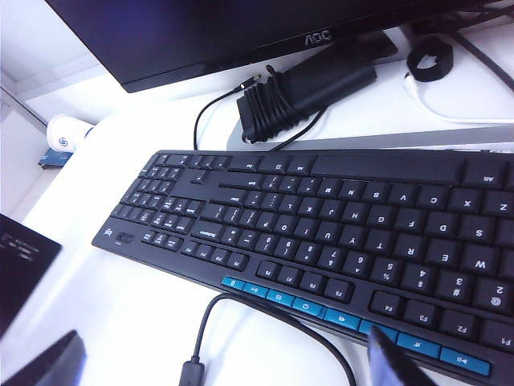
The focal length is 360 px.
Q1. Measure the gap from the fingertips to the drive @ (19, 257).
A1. Roughly 0.379 metres.

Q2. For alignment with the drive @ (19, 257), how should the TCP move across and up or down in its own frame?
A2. Left: 0.249 metres, then down: 0.177 metres.

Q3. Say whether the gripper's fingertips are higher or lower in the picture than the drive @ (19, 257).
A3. Lower.

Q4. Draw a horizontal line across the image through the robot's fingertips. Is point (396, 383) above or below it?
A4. Below.

